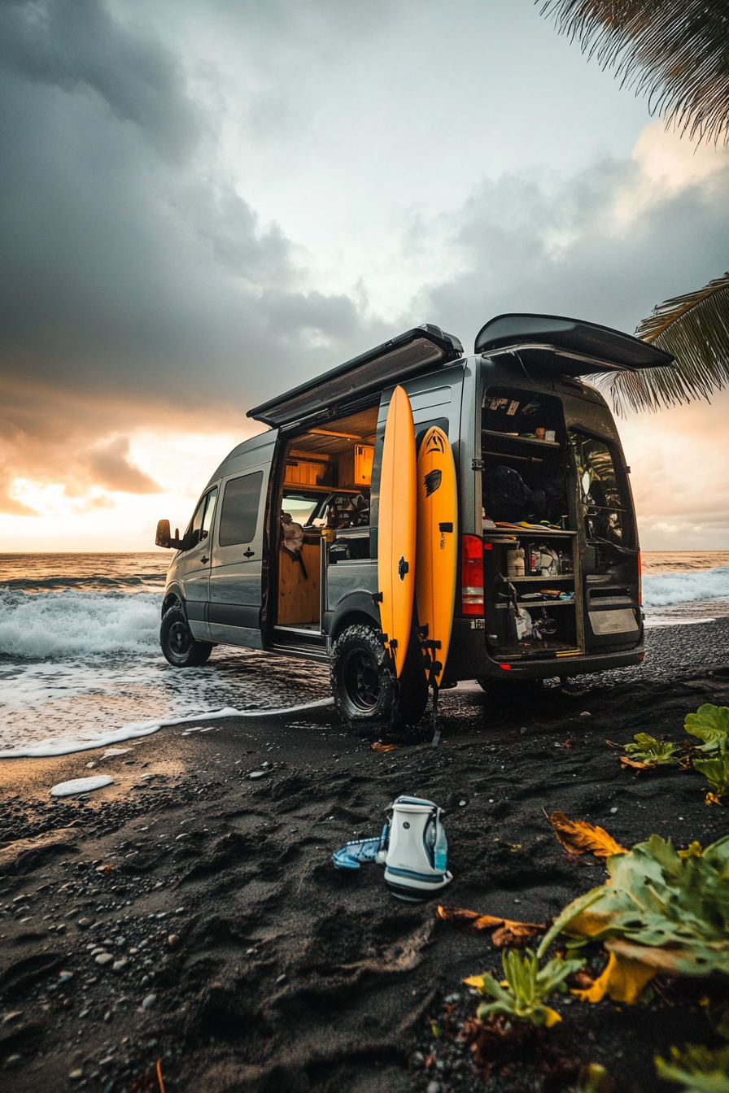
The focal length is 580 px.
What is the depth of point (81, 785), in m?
3.504
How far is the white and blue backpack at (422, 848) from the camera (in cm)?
199.7
